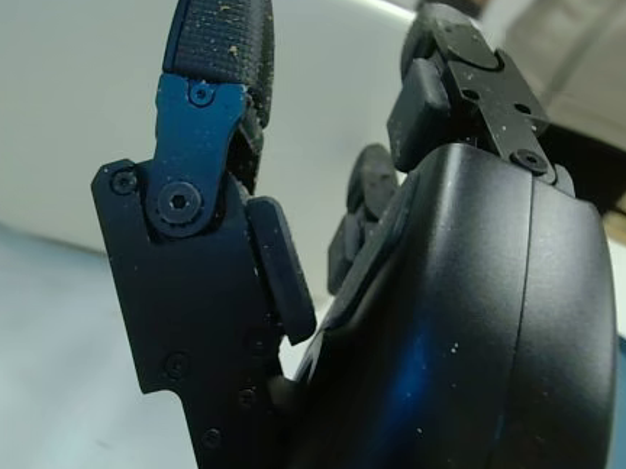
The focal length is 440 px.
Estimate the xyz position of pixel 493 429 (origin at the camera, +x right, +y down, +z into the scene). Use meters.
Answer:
(0.022, 0.024, 0.053)

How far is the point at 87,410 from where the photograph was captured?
0.192 m

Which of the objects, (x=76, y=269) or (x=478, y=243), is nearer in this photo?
(x=478, y=243)

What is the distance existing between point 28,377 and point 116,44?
0.519 ft

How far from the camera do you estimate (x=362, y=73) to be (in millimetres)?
206

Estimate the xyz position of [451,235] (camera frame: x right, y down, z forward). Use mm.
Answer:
(21, 0, 65)

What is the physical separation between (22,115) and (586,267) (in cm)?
25.0

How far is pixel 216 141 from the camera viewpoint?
7.2 cm

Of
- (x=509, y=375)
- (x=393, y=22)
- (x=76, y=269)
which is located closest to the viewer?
(x=509, y=375)

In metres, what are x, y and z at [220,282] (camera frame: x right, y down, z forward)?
(-0.015, 0.008, 0.070)

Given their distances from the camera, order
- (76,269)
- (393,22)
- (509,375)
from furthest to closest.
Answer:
(76,269) → (393,22) → (509,375)

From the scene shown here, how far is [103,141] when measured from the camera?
0.224m

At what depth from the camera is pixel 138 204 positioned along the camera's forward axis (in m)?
0.071

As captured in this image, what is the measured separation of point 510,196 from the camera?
0.073 meters

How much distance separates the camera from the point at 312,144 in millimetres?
224

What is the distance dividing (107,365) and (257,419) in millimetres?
176

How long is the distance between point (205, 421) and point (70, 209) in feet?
0.719

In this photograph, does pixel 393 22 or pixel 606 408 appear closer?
pixel 606 408

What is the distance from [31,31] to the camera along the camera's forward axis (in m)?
0.198

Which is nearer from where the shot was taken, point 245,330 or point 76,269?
point 245,330

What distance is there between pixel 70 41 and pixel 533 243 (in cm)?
21.7

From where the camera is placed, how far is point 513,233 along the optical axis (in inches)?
2.72
